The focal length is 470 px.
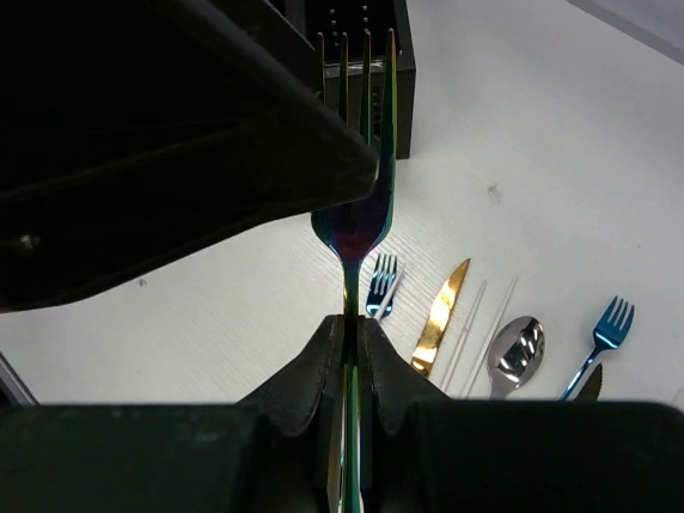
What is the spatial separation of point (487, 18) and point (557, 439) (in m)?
0.608

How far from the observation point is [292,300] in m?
0.438

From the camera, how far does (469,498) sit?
0.033m

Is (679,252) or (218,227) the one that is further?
(679,252)

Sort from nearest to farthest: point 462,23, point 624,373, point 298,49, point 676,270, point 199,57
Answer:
point 199,57, point 298,49, point 624,373, point 676,270, point 462,23

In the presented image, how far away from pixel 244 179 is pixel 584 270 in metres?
0.411

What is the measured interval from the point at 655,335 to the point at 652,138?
0.675 feet

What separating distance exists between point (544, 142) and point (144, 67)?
47.8 centimetres

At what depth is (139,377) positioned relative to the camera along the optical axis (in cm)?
42.4

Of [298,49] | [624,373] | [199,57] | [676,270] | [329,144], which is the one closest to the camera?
[199,57]

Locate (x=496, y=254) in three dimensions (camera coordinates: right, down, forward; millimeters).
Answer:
(145, -2, 438)

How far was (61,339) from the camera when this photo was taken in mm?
443

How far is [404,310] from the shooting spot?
1.397 ft

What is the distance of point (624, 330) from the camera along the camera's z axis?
386 mm

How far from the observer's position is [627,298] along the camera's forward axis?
1.354 ft

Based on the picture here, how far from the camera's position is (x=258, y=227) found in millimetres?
469

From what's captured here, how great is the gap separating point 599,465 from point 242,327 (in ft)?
1.378

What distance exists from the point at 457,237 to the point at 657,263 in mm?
182

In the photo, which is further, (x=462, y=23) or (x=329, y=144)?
(x=462, y=23)

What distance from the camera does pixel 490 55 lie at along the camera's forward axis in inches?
20.61

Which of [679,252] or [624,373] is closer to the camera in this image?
[624,373]

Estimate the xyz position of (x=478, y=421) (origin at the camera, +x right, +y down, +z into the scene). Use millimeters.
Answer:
(10, 12, 33)

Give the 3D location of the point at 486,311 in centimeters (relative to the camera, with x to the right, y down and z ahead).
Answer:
(12.9, 4.9, 41.9)
